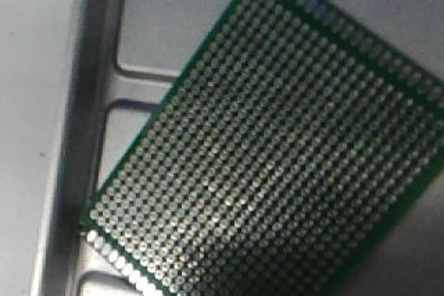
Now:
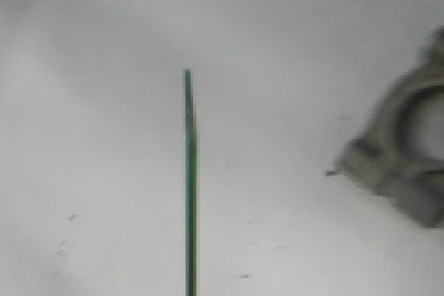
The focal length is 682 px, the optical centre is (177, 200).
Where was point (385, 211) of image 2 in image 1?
out of view
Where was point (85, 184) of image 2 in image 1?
out of view
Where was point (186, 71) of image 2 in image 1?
out of view
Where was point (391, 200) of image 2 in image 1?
out of view
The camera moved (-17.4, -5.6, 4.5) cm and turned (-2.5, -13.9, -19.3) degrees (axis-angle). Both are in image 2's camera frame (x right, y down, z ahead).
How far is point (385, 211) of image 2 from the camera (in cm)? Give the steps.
Match in image 1: out of view, so can't triangulate
Estimated depth ≈ 22.6 cm
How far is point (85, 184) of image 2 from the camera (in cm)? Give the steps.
Match in image 1: out of view, so can't triangulate
Estimated depth ≈ 30.1 cm
